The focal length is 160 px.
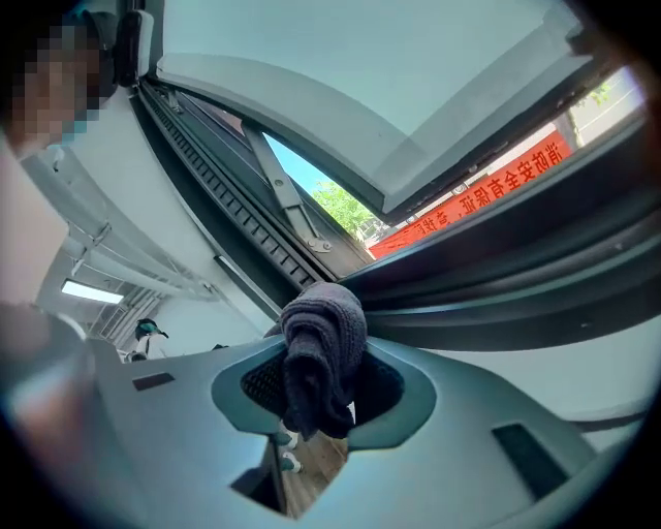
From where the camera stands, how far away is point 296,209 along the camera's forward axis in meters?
0.19

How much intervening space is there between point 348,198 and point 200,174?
0.686 ft

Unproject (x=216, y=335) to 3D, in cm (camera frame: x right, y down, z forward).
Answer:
(-233.4, 157.7, 269.3)

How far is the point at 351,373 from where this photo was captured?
0.07m

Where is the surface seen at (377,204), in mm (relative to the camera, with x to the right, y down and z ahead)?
(76, -85, 223)

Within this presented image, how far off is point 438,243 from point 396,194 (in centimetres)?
18.3

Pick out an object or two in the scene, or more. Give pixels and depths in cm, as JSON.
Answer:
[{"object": "cloth", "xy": [322, 351], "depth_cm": 6.8}]

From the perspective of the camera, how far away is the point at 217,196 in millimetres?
150

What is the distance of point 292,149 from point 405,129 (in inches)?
6.32

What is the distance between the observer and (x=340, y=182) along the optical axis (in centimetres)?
21.8

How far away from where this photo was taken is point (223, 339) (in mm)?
2747

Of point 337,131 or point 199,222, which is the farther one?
point 337,131

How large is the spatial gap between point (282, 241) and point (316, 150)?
159 millimetres

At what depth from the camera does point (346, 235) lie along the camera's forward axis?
0.813 feet

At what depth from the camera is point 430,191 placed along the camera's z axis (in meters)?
0.16

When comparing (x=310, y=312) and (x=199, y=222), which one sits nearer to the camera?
(x=310, y=312)

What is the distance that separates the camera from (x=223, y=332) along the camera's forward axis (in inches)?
110.32

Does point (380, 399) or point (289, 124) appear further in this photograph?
point (289, 124)
